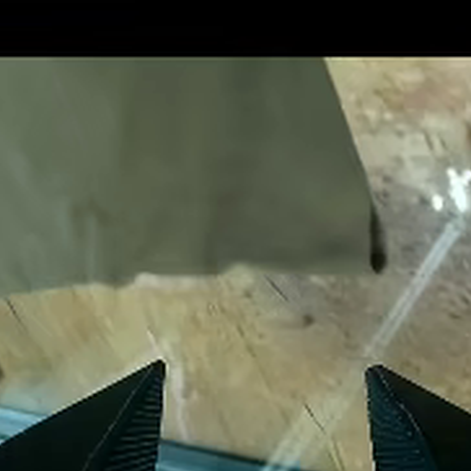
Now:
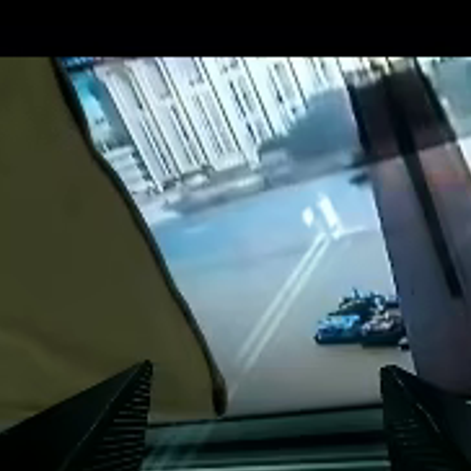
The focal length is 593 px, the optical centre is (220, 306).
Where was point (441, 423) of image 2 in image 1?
on the gripper
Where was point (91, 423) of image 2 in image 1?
on the gripper
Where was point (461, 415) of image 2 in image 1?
on the gripper
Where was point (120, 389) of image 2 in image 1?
on the gripper
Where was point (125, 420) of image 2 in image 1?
on the gripper
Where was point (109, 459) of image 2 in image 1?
on the gripper
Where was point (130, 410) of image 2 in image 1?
on the gripper
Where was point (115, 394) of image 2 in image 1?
on the gripper
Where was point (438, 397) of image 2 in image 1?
on the gripper
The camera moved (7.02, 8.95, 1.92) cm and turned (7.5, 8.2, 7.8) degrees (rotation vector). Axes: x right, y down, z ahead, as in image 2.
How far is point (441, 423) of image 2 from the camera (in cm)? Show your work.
In image 1: it moves with the camera, so can't triangulate
Depth by eye ≈ 14.2 cm
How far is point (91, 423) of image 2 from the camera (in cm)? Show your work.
In image 1: it moves with the camera, so can't triangulate
Depth by eye ≈ 14.1 cm
